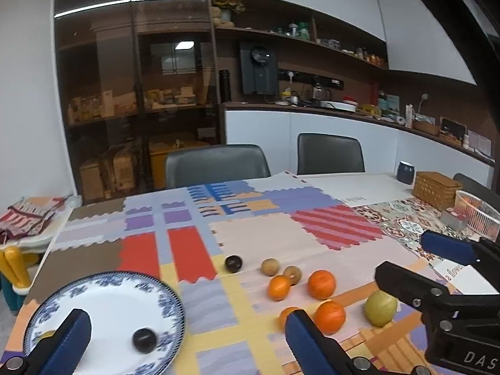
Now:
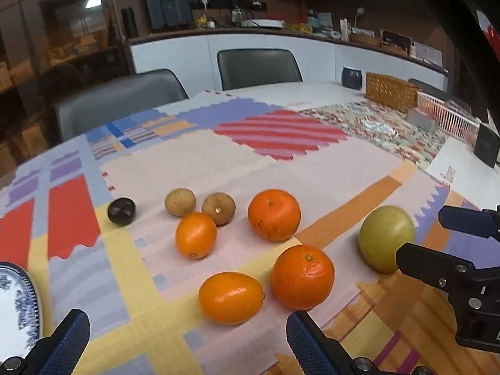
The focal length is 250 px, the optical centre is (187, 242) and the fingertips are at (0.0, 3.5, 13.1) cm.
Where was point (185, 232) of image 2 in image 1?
[276, 284]
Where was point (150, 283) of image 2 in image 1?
[251, 308]
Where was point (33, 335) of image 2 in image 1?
[179, 321]
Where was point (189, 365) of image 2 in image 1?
[268, 349]
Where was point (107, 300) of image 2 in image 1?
[224, 311]
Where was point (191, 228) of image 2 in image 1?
[278, 283]
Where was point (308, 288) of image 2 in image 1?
[330, 323]
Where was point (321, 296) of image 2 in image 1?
[336, 328]
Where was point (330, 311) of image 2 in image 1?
[340, 338]
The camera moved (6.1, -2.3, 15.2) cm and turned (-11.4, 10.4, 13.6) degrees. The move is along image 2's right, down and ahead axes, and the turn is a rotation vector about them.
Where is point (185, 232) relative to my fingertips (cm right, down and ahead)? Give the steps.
Match in image 1: (276, 284)
Lens distortion: too large to triangulate
Depth ~ 17.5 cm
Right of the camera = (x - centre x) * depth / focal length = (185 - 187) * 17.5 / 250 = -0.1 cm
Down from the camera = (y - centre y) * depth / focal length = (232 - 242) * 17.5 / 250 = -0.7 cm
From the fingertips = (right, down, depth) - fingertips = (-0.1, -0.7, 17.5) - (0.0, 3.5, 13.1) = (-0.1, -4.2, 4.4) cm
If I closed now, would that point be between the fingertips? no
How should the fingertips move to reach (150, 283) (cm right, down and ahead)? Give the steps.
Match in image 1: (251, 308)
Lens distortion: too large to triangulate
Depth ~ 17.8 cm
Right of the camera = (x - centre x) * depth / focal length = (150 - 187) * 17.8 / 250 = -2.6 cm
Down from the camera = (y - centre y) * depth / focal length = (283 - 242) * 17.8 / 250 = 2.9 cm
From the fingertips = (right, down, depth) - fingertips = (-2.6, 2.9, 17.8) - (0.0, 3.5, 13.1) = (-2.6, -0.6, 4.7) cm
If I closed now, would that point be between the fingertips? no
